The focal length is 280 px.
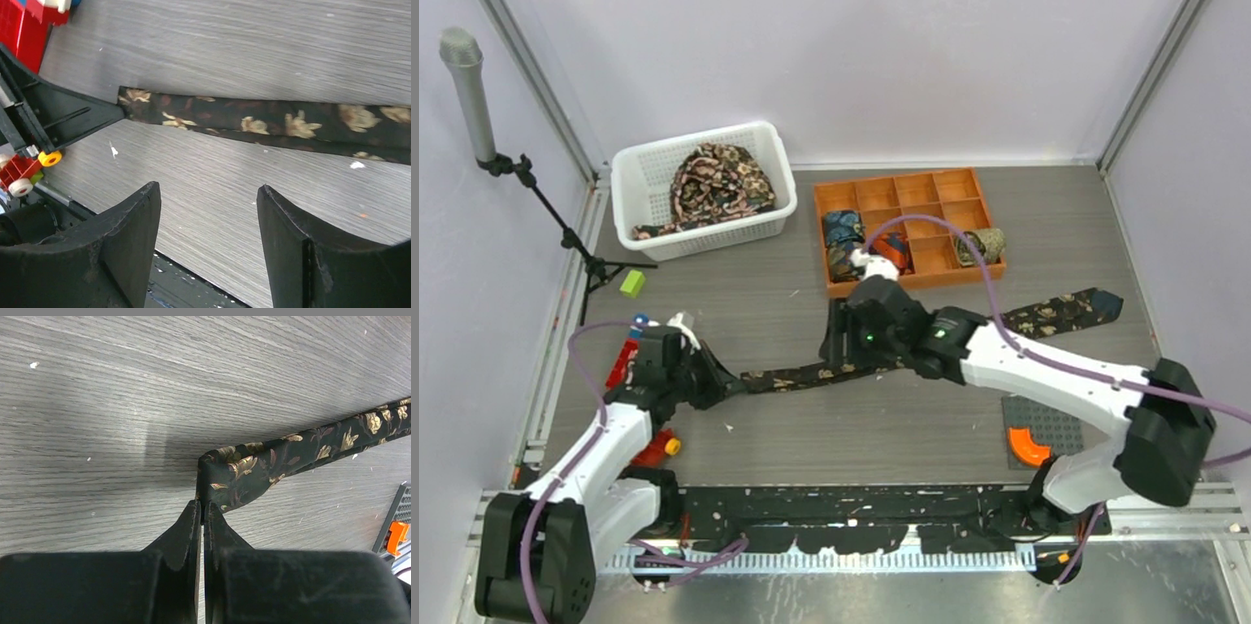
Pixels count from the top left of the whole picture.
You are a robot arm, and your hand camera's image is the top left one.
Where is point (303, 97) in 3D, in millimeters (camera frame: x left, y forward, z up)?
(-90, 250, 51)

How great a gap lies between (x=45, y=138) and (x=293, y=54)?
0.777 ft

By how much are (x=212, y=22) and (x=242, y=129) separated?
0.369 feet

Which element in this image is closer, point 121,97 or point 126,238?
point 126,238

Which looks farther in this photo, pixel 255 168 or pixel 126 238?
pixel 255 168

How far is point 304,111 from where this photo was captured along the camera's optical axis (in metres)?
0.243

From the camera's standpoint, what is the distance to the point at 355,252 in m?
0.047

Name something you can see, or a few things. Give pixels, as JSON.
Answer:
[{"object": "tie", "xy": [304, 125]}]

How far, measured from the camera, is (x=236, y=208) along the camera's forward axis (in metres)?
0.297

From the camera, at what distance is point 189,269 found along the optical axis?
337 mm

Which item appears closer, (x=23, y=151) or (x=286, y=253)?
(x=286, y=253)

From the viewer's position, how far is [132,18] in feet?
1.047

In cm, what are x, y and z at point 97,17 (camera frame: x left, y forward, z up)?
(13.1, 34.1, 16.6)

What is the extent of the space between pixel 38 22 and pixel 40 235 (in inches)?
11.04

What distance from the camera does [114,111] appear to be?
29.5cm

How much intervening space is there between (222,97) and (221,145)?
5.0 cm

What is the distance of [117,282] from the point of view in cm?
8.3

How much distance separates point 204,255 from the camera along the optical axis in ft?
1.064
